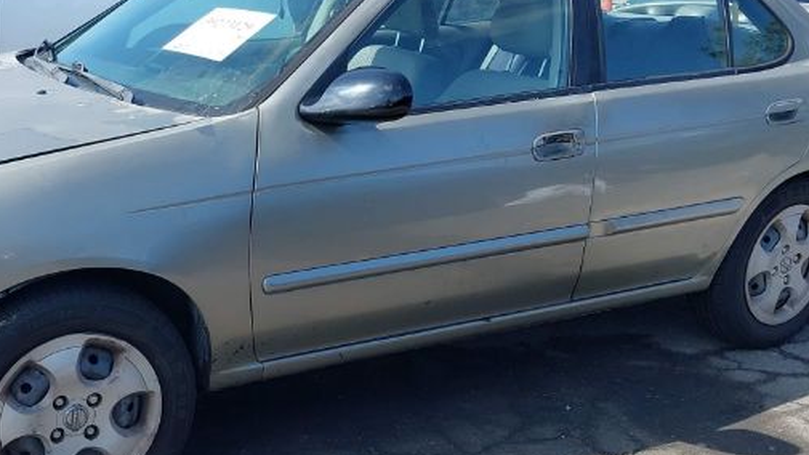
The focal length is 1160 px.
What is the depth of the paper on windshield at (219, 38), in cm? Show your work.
Endpoints: (163, 48), (276, 15)
True size: about 40.7 cm
Size in the image = sqrt((276 - 163)^2 + (48 - 15)^2) = 118 px
Distance from the camera = focal length * true size / size in the image = 1160 * 40.7 / 118 = 400.1 cm
